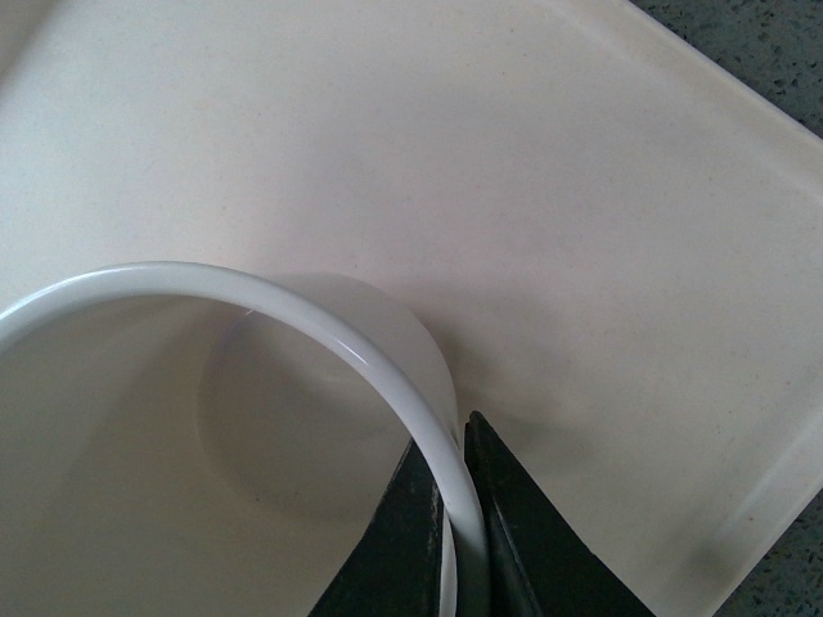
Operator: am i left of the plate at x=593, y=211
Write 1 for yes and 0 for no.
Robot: 1
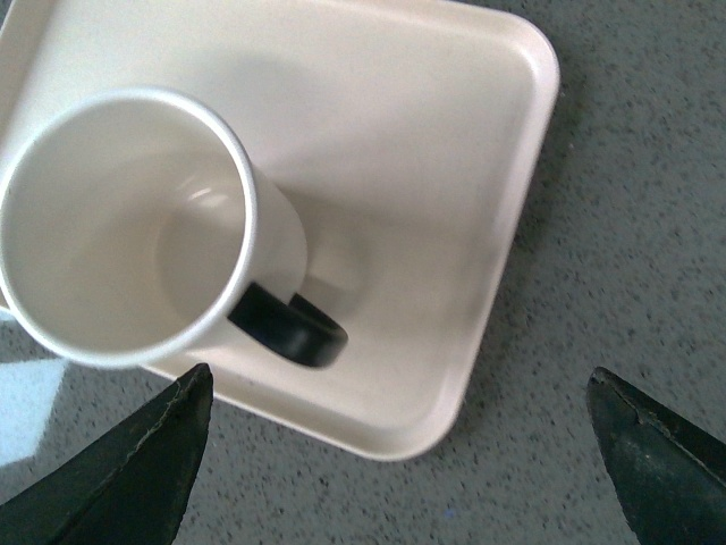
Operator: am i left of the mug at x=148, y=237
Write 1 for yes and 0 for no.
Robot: 0
